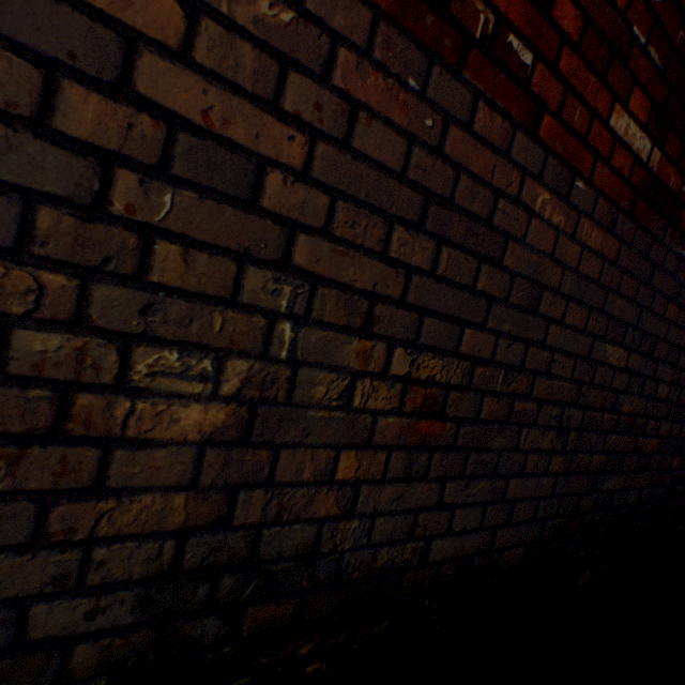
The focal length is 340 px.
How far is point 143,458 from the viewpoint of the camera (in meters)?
0.63

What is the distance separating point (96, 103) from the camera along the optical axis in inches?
20.3

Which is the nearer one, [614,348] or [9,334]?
[9,334]

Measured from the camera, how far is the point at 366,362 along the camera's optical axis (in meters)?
0.83

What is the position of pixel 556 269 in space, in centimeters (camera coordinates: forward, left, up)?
(113, -70, 24)

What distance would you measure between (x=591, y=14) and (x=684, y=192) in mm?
919

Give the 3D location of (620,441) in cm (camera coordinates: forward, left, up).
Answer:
(157, -127, -45)

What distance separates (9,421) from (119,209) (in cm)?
37

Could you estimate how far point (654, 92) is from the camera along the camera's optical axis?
120 cm

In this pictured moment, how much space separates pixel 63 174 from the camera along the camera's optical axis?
51cm

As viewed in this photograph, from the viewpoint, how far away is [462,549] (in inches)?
44.3

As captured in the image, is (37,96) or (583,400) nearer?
(37,96)

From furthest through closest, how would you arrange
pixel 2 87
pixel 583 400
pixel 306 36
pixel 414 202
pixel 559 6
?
1. pixel 583 400
2. pixel 559 6
3. pixel 414 202
4. pixel 306 36
5. pixel 2 87

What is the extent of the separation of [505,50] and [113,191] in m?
0.98

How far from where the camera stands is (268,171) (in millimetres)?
649

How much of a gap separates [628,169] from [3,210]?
68.1 inches

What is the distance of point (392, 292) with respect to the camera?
2.73 feet

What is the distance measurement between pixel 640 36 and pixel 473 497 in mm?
1576

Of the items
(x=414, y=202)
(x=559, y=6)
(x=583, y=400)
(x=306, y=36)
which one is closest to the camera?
(x=306, y=36)

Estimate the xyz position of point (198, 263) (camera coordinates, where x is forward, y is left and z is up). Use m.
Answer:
(0.62, 0.26, 0.14)

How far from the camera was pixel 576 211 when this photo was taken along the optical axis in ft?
3.69

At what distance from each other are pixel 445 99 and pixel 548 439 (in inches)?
46.0

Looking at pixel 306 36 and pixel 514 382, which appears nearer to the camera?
pixel 306 36
